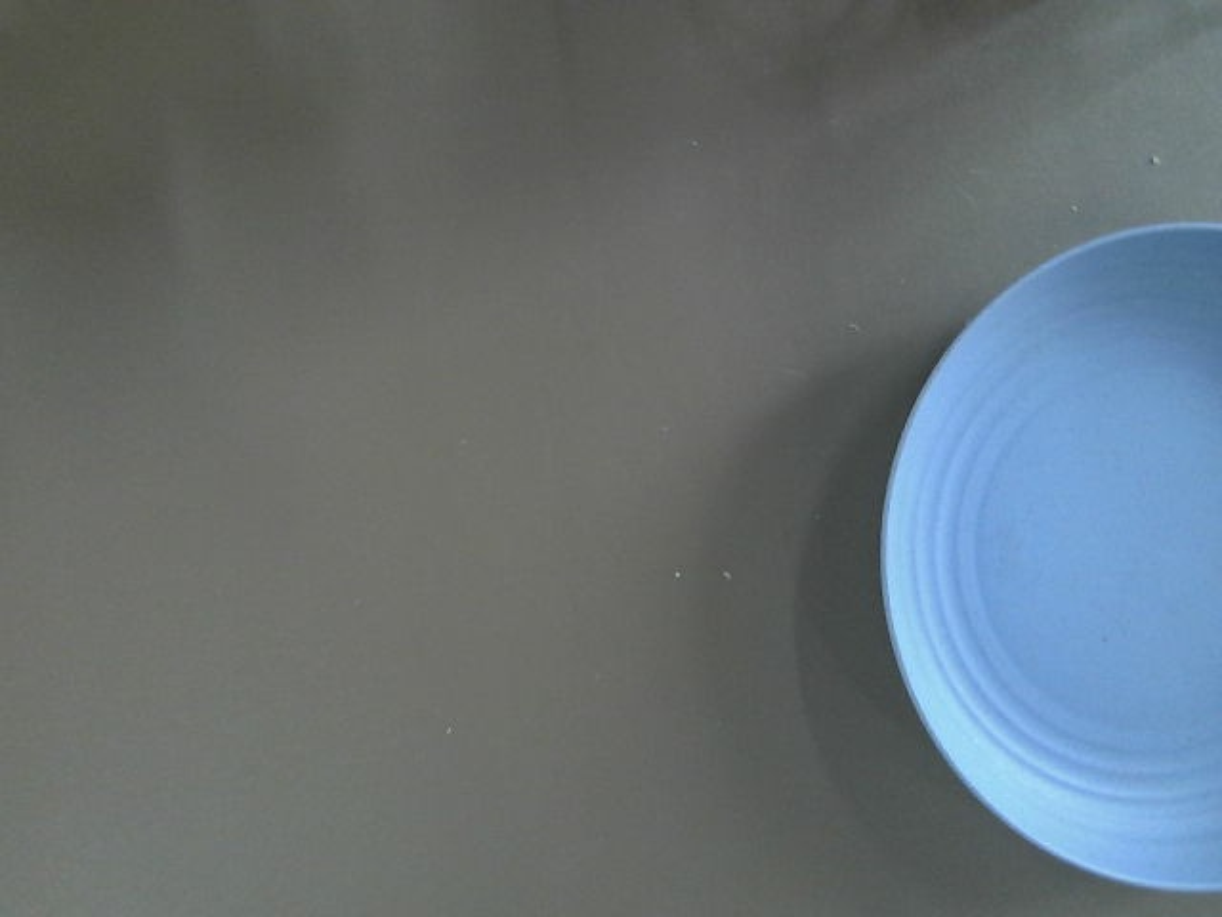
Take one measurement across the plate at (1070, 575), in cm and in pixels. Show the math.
Real size ≈ 20.0 cm
Opposite edges: (1051, 260), (1051, 853)
Size in pixels = 853 − 260 = 593 px
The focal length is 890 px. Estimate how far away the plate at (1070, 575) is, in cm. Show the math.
Depth = focal length × real size ÷ size in pixels = 890 × 20.0 ÷ 593 = 30.0 cm
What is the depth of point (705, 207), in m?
0.321
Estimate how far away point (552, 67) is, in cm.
31.8
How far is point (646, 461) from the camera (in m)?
0.318
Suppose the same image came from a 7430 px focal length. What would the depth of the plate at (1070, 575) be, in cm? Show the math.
Depth = focal length × real size ÷ size in pixels = 7430 × 20.0 ÷ 593 = 250.6 cm
